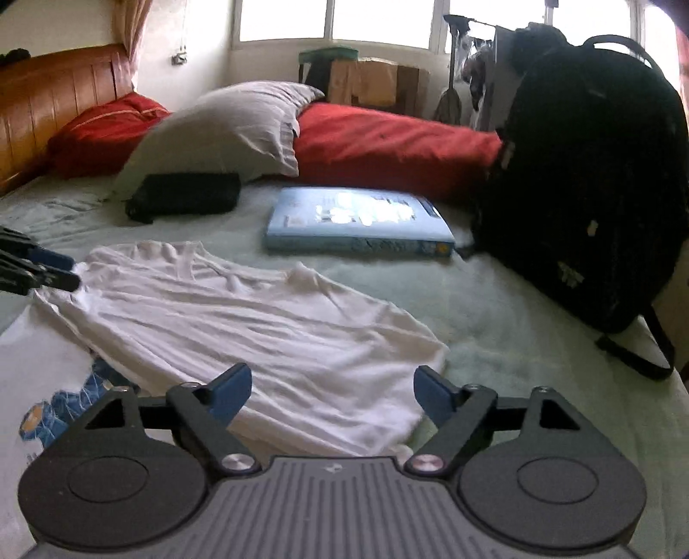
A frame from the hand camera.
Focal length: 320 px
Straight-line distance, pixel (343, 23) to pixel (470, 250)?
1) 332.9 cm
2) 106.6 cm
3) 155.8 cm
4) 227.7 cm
4)

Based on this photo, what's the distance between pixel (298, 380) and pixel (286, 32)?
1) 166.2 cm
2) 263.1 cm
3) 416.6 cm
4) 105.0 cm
2)

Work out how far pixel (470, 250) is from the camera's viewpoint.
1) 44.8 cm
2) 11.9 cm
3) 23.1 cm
1)

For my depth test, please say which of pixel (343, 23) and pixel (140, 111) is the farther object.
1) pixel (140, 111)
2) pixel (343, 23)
2)

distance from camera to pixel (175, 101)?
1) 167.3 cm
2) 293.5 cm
1)

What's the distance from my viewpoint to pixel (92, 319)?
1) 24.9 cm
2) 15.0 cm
1)

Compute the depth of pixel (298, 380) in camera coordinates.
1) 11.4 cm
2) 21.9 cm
2)

